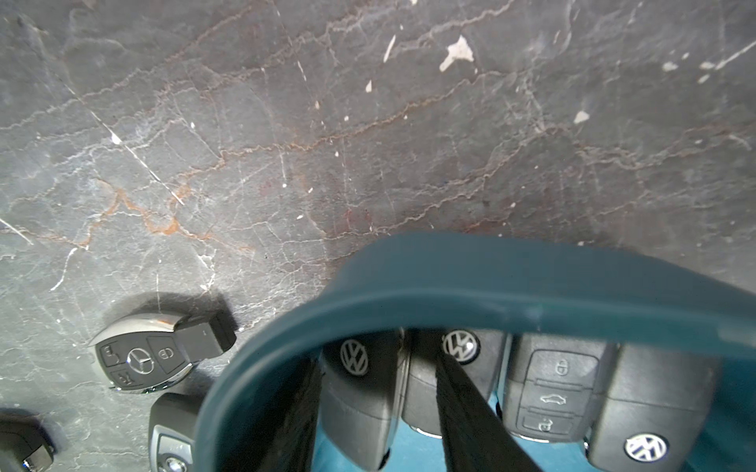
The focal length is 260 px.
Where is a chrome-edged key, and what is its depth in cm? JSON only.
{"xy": [140, 362], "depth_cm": 11.9}
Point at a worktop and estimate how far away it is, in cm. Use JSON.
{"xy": [368, 122], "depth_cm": 9.6}
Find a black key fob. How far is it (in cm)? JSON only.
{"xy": [354, 388], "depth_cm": 9.4}
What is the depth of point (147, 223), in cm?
11.7
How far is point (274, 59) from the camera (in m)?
0.093
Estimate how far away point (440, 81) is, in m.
0.090
